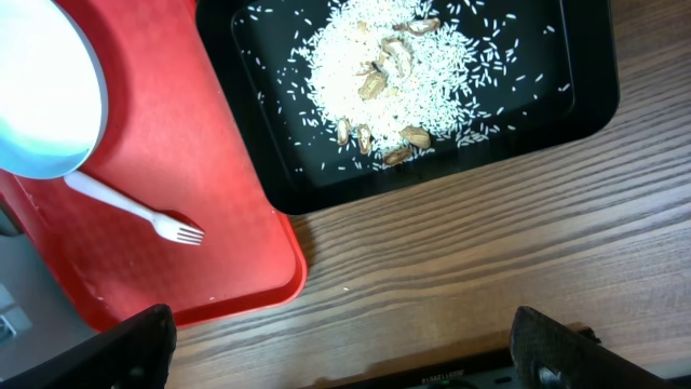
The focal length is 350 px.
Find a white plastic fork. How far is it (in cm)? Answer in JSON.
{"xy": [174, 230], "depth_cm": 36.3}
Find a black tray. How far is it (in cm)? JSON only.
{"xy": [569, 54], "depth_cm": 26.2}
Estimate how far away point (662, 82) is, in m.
0.261
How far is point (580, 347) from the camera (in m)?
0.069
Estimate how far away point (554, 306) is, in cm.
33.5
